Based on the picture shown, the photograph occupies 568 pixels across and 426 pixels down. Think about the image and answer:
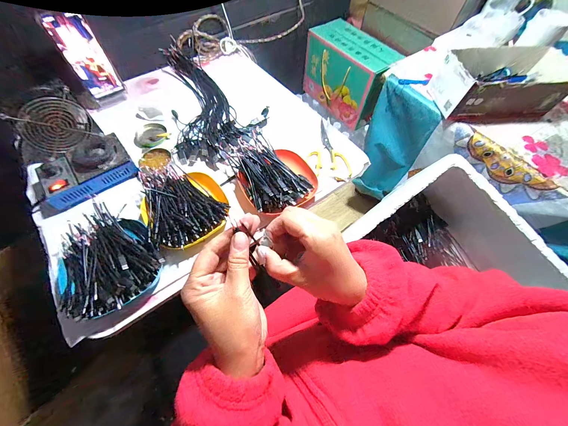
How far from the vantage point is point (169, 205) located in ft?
1.34

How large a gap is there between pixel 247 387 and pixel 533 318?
0.856ft

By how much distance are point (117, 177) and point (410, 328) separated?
53.4 cm

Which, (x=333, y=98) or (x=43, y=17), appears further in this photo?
(x=333, y=98)

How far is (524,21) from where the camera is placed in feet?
2.10

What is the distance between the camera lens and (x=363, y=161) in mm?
533

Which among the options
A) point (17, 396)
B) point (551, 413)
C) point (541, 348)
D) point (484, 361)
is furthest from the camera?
point (17, 396)

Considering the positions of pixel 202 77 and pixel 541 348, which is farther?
pixel 202 77

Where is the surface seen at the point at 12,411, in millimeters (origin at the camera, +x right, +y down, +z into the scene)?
(-778, 567, 700)

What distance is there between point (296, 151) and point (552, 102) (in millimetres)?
575

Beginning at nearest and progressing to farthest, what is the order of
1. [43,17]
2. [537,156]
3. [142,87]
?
[43,17] < [537,156] < [142,87]

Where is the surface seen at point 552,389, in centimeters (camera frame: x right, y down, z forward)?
(18.4, 12.1, 16.8)

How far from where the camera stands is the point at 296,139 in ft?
1.85

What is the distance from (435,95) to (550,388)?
612 mm

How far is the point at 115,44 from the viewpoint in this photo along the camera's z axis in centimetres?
59.3

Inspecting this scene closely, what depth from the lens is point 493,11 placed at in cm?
59.4

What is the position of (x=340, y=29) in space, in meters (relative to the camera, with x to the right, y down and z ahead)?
(0.200, -0.651, 0.868)

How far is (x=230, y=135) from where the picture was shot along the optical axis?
529 mm

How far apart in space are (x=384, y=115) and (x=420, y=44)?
1.038ft

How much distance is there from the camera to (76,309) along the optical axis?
33.5cm

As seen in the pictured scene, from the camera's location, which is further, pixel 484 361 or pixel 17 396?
pixel 17 396

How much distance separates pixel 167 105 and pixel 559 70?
2.982ft

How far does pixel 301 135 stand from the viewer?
0.57m
